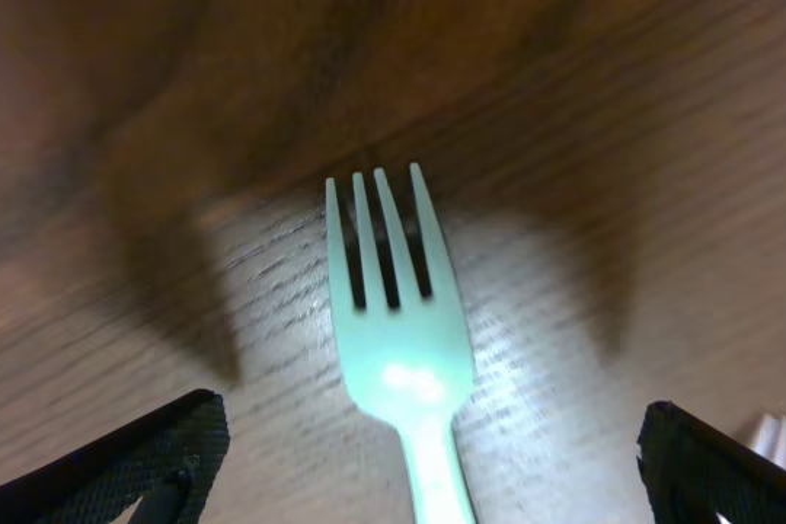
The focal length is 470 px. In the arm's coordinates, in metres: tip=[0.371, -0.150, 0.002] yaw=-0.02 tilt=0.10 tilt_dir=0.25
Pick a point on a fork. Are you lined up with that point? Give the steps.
Fork: at (402, 344)
Spot straight below the gripper: (427, 428)
Gap right in the image ≈ -0.004 m
Gap up in the image ≈ 0.021 m
Image right, in the arm's axes = (cos(yaw), sin(yaw)) = (cos(-0.02), sin(-0.02)) = (1.000, -0.020)
Image up, in the arm's axes = (-sin(yaw), cos(yaw)) = (0.020, 1.000)
Move = gap right × image right + gap up × image up = -0.004 × (1.000, -0.020) + 0.021 × (0.020, 1.000) = (-0.004, 0.021) m
New position = tip + move = (0.371, -0.150) + (-0.004, 0.021) = (0.367, -0.129) m
Length of the move = √((-0.004)² + 0.021²) = 0.021 m
Lined up (within 0.02 m)? 0.021 ≥ 0.02, so no
